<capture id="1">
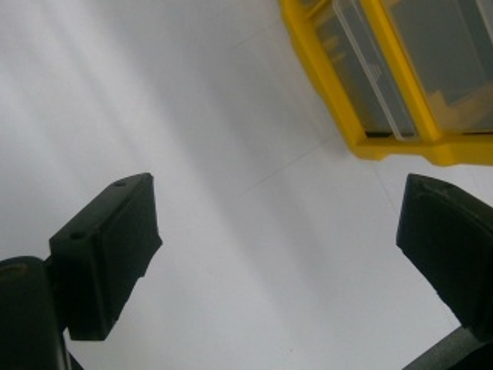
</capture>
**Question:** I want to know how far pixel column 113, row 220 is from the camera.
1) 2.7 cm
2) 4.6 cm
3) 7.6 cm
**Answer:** 3) 7.6 cm

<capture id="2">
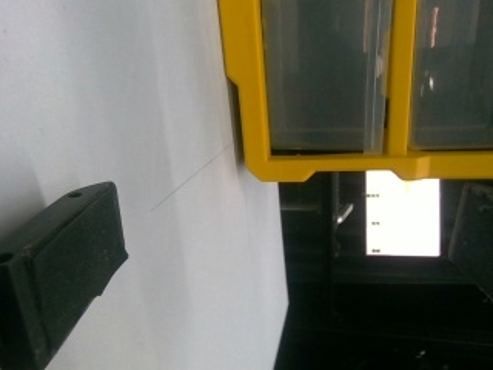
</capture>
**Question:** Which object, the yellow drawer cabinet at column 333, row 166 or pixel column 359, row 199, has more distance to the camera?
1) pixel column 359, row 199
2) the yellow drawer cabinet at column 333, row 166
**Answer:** 1) pixel column 359, row 199

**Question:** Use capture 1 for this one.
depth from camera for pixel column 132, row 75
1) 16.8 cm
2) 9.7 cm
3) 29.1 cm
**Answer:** 3) 29.1 cm

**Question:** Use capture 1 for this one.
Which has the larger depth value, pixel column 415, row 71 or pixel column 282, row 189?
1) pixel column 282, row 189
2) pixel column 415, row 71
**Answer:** 1) pixel column 282, row 189

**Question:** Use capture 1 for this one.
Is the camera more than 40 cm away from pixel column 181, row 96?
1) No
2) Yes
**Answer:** 1) No

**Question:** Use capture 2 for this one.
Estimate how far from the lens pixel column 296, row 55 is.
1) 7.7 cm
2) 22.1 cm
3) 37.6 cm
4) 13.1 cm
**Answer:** 2) 22.1 cm

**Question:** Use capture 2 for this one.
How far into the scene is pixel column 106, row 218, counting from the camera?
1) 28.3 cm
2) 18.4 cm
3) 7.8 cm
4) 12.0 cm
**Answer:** 3) 7.8 cm

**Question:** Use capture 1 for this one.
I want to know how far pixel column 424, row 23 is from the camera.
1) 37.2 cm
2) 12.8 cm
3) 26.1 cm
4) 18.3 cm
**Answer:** 4) 18.3 cm

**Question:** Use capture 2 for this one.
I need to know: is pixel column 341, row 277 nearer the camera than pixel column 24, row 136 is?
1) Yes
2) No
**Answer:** 2) No

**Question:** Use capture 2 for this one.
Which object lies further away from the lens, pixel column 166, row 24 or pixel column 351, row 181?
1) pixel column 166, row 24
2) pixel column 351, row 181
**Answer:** 2) pixel column 351, row 181

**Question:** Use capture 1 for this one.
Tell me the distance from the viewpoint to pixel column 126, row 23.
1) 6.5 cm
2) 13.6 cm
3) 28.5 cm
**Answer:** 3) 28.5 cm

